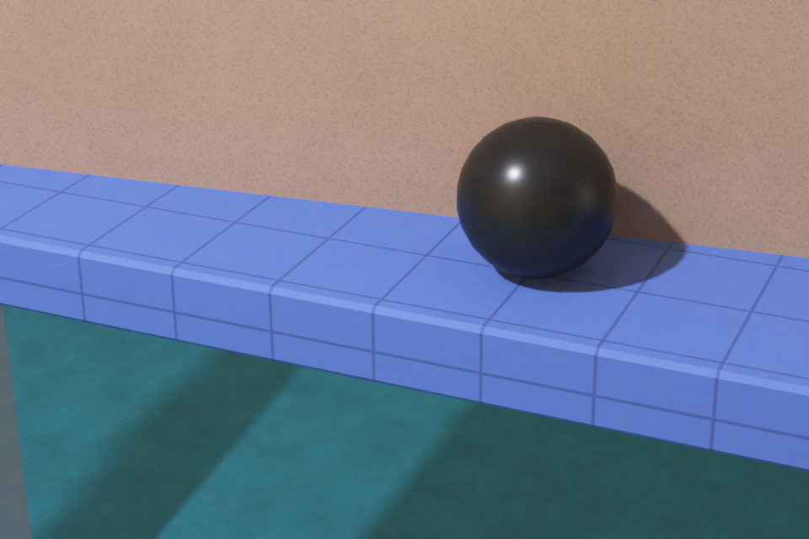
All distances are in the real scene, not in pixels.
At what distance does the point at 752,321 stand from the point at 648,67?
0.330 ft

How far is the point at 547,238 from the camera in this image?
21.81 inches

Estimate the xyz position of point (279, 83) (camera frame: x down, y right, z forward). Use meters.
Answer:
(-0.072, -0.048, 0.635)

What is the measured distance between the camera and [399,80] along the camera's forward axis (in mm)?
619

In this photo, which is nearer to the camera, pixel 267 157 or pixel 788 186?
pixel 788 186

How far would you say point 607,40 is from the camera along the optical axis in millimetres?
588

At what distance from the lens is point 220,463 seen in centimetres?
186.1

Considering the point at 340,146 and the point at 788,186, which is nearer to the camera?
the point at 788,186

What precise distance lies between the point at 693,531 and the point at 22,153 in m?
1.19

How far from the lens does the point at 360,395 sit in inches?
78.77

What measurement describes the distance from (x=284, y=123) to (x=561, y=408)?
0.17m

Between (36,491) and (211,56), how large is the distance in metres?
1.26

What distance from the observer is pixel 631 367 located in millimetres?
532

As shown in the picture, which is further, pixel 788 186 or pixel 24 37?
pixel 24 37

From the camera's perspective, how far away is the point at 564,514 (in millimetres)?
1762

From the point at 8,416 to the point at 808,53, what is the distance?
99.3 cm

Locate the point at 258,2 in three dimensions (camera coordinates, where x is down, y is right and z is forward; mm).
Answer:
(-101, -55, 624)

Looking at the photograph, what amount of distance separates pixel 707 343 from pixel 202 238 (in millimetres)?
196

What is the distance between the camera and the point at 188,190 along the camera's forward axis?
0.66 metres

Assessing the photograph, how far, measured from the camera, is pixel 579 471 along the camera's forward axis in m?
1.84

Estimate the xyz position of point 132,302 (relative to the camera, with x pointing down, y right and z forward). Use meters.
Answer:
(0.012, -0.100, 0.607)
